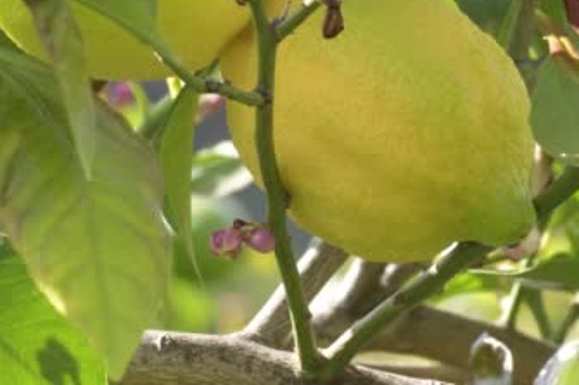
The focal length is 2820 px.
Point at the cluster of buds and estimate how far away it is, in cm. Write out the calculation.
Pixel: (241, 239)
Opposite edges: (208, 244), (272, 235)
Apparent size = sqrt((272 - 208)**2 + (244 - 235)**2) = 65 px
Actual size ~ 1.6 cm
Depth = focal length * actual size / apparent size = 2820 * 1.6 / 65 = 69.4 cm
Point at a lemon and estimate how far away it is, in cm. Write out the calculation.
Pixel: (393, 125)
Opposite edges: (248, 31), (531, 218)
Apparent size = sqrt((531 - 248)**2 + (218 - 31)**2) = 339 px
Actual size ~ 8.1 cm
Depth = focal length * actual size / apparent size = 2820 * 8.1 / 339 = 67.4 cm
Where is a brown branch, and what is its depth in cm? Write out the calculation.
Pixel: (279, 304)
Opposite edges: (258, 340), (334, 246)
Apparent size = sqrt((334 - 258)**2 + (340 - 246)**2) = 121 px
Actual size ~ 3.6 cm
Depth = focal length * actual size / apparent size = 2820 * 3.6 / 121 = 83.9 cm
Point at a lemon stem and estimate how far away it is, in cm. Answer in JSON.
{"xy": [277, 190], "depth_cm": 66.7}
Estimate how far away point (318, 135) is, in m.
0.668
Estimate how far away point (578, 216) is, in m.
0.919
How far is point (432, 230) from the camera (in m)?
0.679
